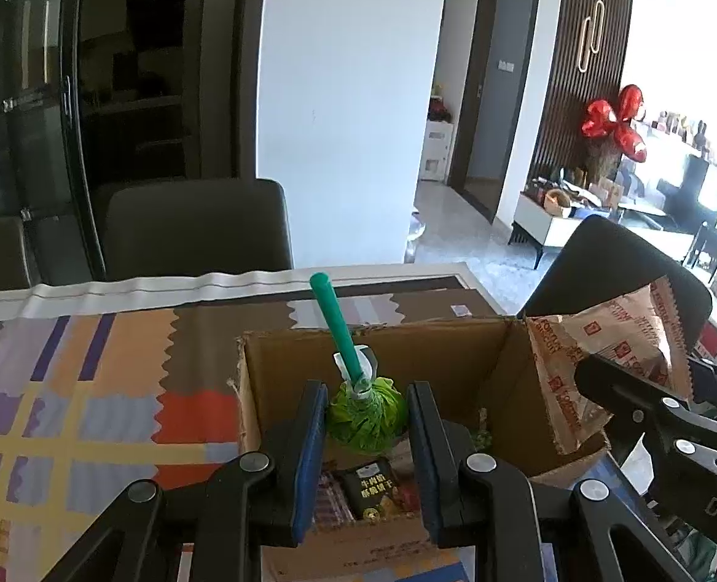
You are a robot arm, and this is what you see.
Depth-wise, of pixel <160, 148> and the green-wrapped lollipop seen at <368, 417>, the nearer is the green-wrapped lollipop seen at <368, 417>.
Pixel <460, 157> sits 3.4 m from the camera.
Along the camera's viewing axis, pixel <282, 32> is 1.0 m out.
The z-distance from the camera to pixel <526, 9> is 2.2 m.
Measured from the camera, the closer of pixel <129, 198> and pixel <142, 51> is pixel <129, 198>.
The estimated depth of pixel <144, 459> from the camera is 0.3 m.
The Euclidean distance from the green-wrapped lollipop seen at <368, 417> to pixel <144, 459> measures 0.3 m.
